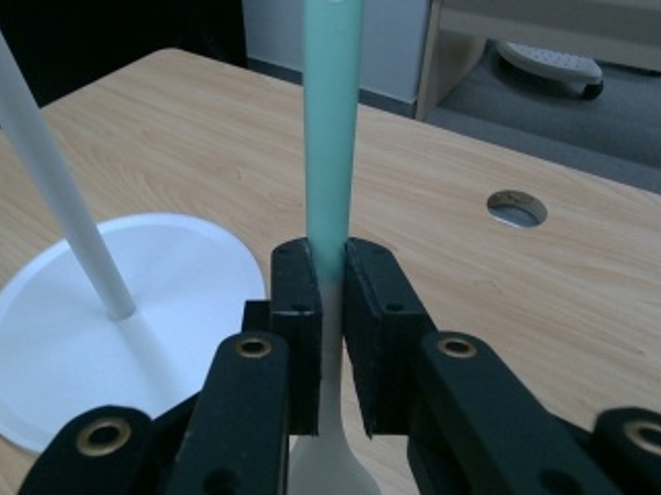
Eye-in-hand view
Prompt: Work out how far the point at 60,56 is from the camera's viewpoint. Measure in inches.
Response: Approximately 53.4 inches.

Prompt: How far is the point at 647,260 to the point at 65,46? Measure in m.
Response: Approximately 1.608 metres.

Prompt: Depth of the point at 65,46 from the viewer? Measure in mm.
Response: Approximately 1352 millimetres.

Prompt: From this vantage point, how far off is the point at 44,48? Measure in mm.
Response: Approximately 1303 millimetres.

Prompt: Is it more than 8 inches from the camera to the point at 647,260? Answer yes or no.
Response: Yes.

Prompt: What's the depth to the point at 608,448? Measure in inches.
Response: Approximately 2.3 inches.

